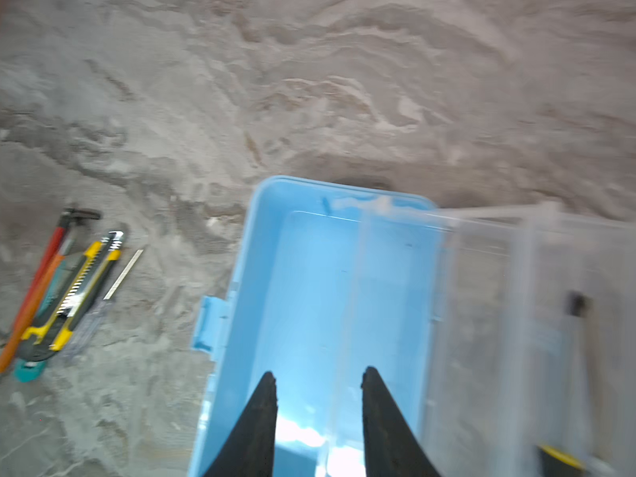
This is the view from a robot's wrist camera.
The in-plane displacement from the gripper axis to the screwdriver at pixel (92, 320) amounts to 26.3 cm to the left and 14.4 cm down.
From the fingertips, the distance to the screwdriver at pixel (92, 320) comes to 35.2 cm.
